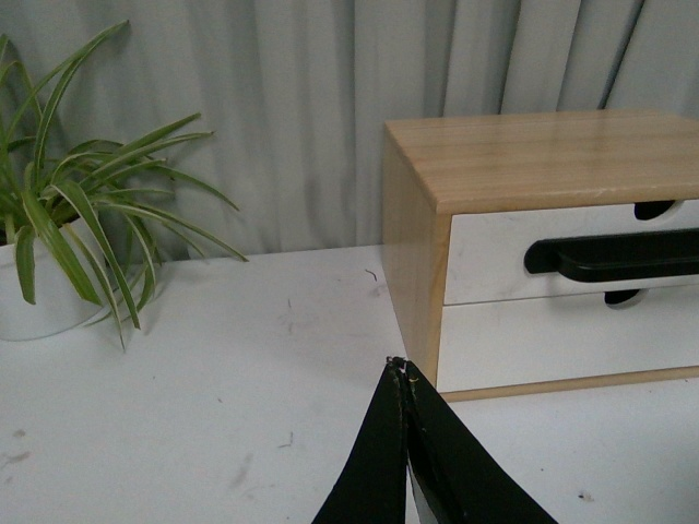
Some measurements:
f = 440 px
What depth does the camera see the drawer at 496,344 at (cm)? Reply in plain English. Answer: Maybe 38.0 centimetres.
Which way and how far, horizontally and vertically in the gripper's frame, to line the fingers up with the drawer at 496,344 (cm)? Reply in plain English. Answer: Move 12.0 centimetres right and 17.8 centimetres down.
